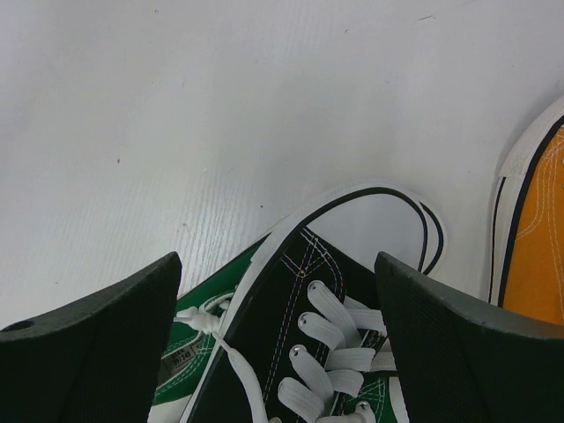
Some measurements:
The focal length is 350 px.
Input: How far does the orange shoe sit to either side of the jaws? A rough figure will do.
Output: 17 cm right
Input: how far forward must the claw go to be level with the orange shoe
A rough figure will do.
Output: 5 cm
